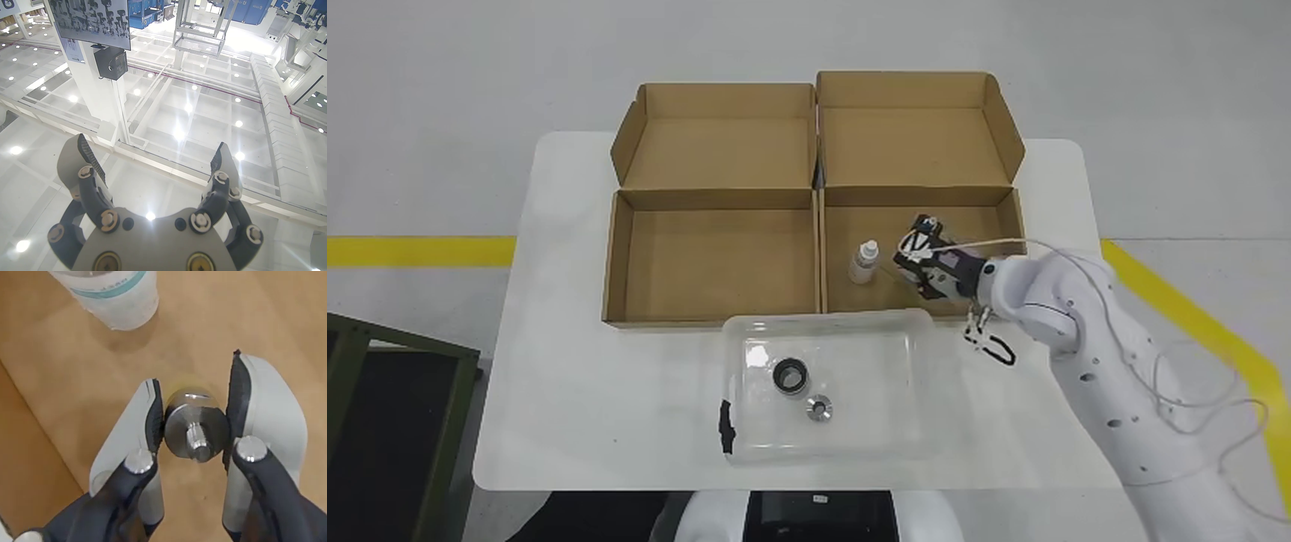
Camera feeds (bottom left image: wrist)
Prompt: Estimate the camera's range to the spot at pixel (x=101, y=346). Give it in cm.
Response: approx. 18.0 centimetres

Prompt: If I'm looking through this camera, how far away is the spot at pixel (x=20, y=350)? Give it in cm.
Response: approx. 18.3 centimetres

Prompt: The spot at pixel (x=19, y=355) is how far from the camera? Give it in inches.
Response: approx. 7.2 inches

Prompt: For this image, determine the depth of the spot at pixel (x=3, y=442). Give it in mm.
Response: approx. 148 millimetres

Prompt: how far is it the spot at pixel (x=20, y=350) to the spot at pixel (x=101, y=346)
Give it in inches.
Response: approx. 1.8 inches

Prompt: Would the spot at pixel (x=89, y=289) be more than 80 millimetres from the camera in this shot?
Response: yes

